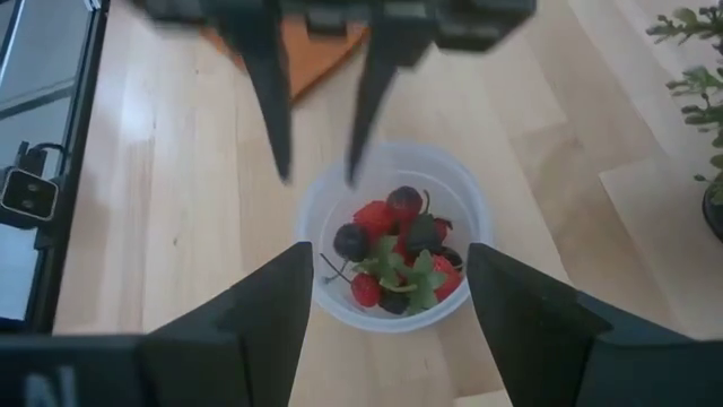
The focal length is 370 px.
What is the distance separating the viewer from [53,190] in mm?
362

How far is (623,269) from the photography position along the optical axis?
23.2 cm

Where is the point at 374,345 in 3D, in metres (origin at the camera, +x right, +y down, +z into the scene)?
(0.008, 0.098, 0.249)

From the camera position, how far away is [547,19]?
0.32m

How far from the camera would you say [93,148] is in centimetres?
40.0

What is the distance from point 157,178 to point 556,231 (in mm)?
355

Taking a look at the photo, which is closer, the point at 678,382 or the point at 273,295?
the point at 678,382

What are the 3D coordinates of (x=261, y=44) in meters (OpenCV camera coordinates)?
(-0.042, -0.066, 0.154)

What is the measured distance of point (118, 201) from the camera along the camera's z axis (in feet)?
1.18

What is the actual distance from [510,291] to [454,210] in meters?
0.15

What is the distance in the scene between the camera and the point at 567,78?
0.29 metres

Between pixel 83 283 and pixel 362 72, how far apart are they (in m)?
0.33

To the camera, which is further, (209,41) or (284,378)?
(209,41)

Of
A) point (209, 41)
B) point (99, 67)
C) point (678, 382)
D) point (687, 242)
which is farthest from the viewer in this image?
point (99, 67)

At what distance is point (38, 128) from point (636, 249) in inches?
23.78

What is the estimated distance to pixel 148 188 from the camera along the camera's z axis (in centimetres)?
35.7

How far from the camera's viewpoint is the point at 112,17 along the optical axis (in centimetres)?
49.5
